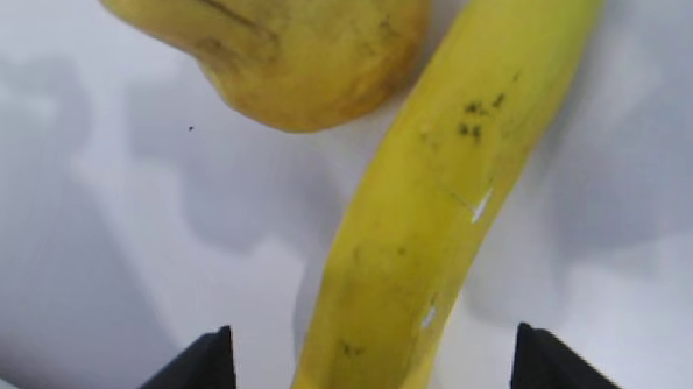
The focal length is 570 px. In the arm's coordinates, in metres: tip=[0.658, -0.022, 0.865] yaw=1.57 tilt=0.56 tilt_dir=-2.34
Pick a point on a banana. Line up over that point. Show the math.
Banana: at (431, 257)
Spot straight below the gripper: (398, 351)
Gap right in the picture ≈ 0.008 m
Gap up in the picture ≈ 0.022 m
Picture right, in the arm's axes = (cos(yaw), sin(yaw)) = (cos(1.57), sin(1.57)) = (0.001, 1.000)
Picture up, in the arm's axes = (-sin(yaw), cos(yaw)) = (-1.000, 0.001)
Move = gap right × picture right + gap up × picture up = 0.008 × (0.001, 1.000) + 0.022 × (-1.000, 0.001) = (-0.022, 0.008) m
Goal = tip + move = (0.658, -0.022) + (-0.022, 0.008) = (0.636, -0.014) m
Length of the move = √((-0.022)² + 0.008²) = 0.023 m
Already lined up (within 0.02 m)? 0.023 ≥ 0.02, so no
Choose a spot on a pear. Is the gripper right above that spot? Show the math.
Pear: at (281, 48)
Spot straight below the gripper: (398, 351)
Gap right in the picture ≈ -0.024 m
Gap up in the picture ≈ 0.071 m
Picture right, in the arm's axes = (cos(yaw), sin(yaw)) = (cos(1.57), sin(1.57)) = (0.001, 1.000)
Picture up, in the arm's axes = (-sin(yaw), cos(yaw)) = (-1.000, 0.001)
Move = gap right × picture right + gap up × picture up = -0.024 × (0.001, 1.000) + 0.071 × (-1.000, 0.001) = (-0.071, -0.024) m
Goal = tip + move = (0.658, -0.022) + (-0.071, -0.024) = (0.587, -0.046) m
Length of the move = √((-0.071)² + (-0.024)²) = 0.075 m
Lined up (within 0.02 m)? 0.075 ≥ 0.02, so no
